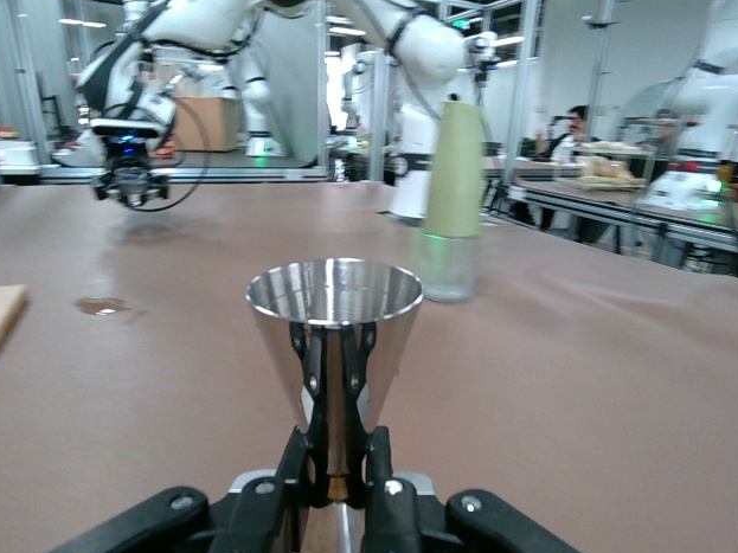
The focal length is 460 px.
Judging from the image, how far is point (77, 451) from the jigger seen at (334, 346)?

0.277 m

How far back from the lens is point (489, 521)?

0.102 m

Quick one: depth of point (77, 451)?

0.291 m

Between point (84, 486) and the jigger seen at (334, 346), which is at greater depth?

point (84, 486)

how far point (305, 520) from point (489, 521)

0.062 m

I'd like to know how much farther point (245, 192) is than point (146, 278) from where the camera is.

0.791 m

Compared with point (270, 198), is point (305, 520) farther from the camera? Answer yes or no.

no

